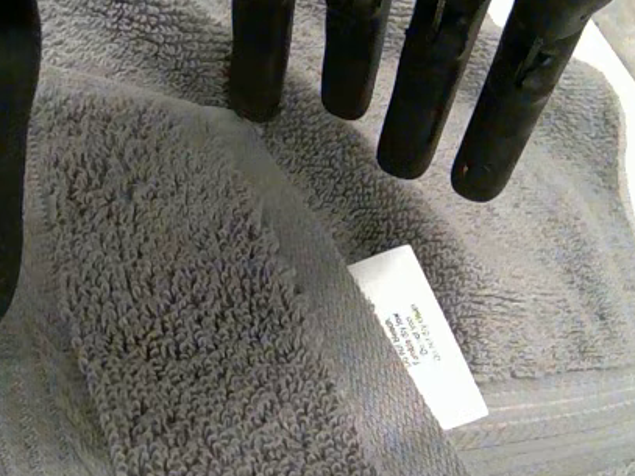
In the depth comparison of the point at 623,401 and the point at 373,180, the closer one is the point at 373,180.
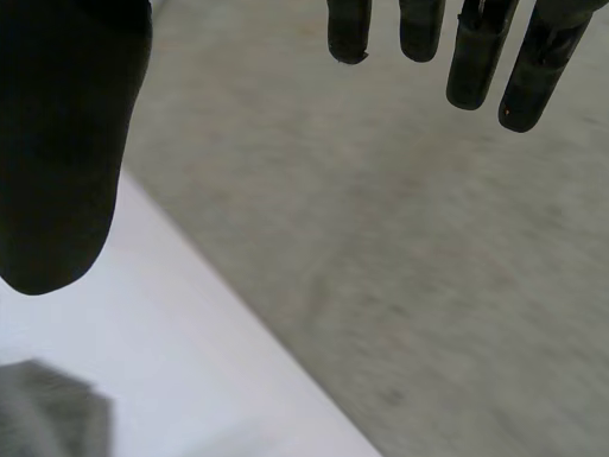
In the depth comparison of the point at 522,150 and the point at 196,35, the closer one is the point at 522,150.
